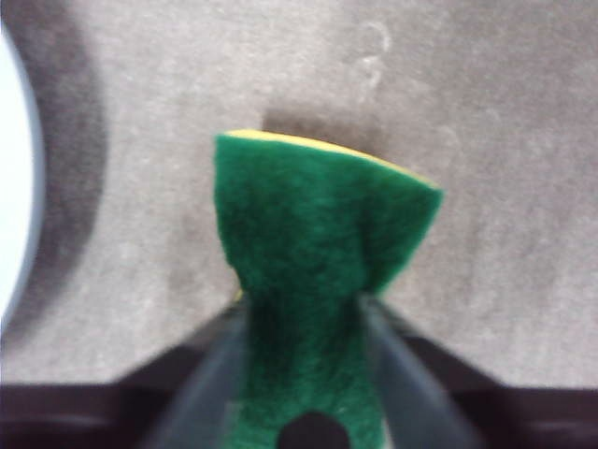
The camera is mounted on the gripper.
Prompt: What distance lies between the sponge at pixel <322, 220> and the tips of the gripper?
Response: About 3.0 centimetres.

